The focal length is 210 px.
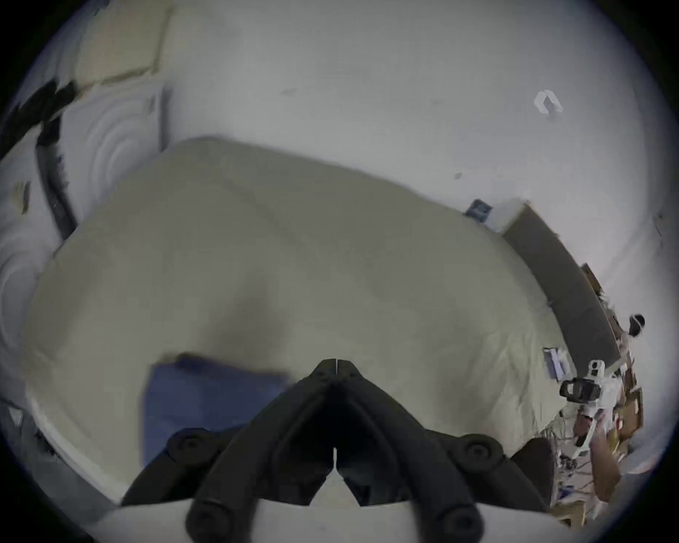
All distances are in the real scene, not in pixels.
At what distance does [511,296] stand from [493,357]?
1.374 ft

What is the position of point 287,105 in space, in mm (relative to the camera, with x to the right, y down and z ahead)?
(-227, -734, 715)

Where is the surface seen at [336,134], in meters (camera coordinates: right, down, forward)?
(-0.014, -0.634, 0.832)

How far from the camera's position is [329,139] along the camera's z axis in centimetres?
84.7

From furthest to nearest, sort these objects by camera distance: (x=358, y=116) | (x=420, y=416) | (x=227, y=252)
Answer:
(x=358, y=116)
(x=227, y=252)
(x=420, y=416)

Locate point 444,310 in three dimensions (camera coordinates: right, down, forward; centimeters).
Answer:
(27.3, 10.0, 49.2)

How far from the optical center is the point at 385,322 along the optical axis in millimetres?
406

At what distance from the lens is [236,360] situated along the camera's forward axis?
0.885ft

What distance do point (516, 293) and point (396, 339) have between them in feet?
2.501

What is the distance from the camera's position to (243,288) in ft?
1.147

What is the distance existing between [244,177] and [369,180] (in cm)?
57.0

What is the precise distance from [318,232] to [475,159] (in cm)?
103.6

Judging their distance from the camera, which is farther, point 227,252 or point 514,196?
point 514,196

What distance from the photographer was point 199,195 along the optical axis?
1.527 ft

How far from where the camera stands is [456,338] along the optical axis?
442 millimetres

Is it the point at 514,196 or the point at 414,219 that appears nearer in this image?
the point at 414,219

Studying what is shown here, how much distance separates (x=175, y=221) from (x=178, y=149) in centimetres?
54.5

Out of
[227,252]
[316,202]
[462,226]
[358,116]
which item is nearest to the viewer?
[227,252]

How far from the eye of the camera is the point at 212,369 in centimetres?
24.1

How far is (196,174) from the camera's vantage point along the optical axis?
1.717 ft

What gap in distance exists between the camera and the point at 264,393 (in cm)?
24.7

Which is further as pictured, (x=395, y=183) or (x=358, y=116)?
(x=395, y=183)

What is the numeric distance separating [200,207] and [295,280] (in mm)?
321
